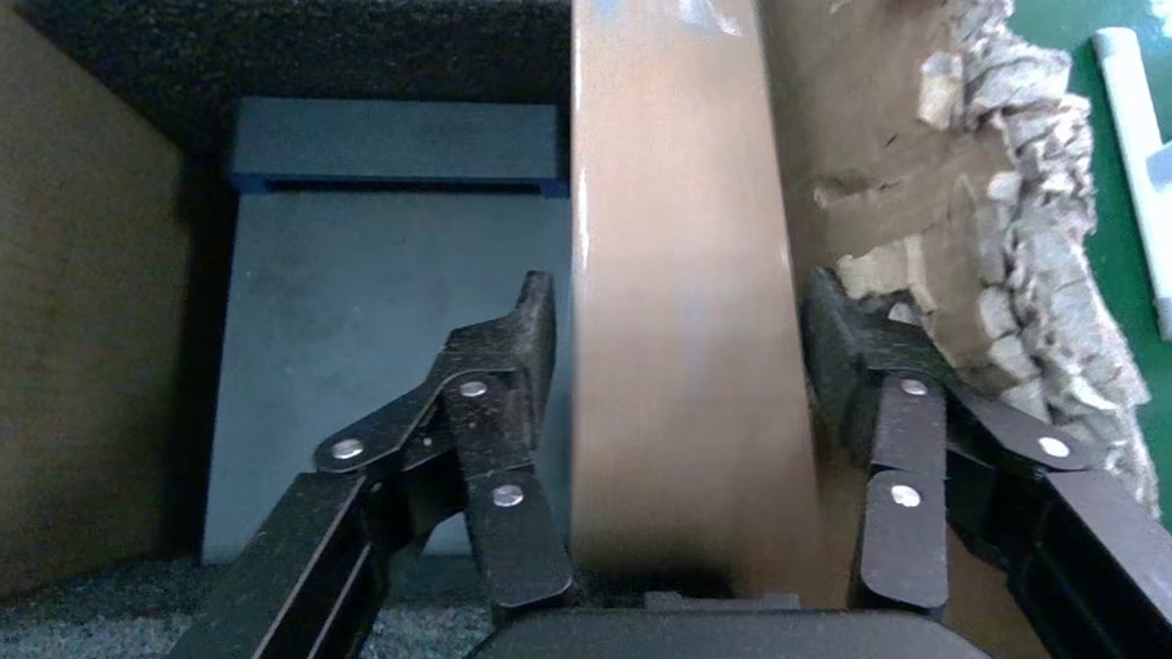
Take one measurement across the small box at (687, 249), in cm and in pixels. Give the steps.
True span ~ 4.7 cm
Edge pixels: (572, 249), (789, 249)
Apparent span = 789 - 572 = 217 px
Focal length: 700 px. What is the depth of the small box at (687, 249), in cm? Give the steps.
Depth = focal length * true span / apparent span = 700 * 4.7 / 217 = 15.2 cm
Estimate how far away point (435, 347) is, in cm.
33.9
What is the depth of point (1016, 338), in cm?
11.3
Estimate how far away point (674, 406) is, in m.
0.136
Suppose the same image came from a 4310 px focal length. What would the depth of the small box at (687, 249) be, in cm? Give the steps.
Depth = focal length * true span / apparent span = 4310 * 4.7 / 217 = 93.4 cm
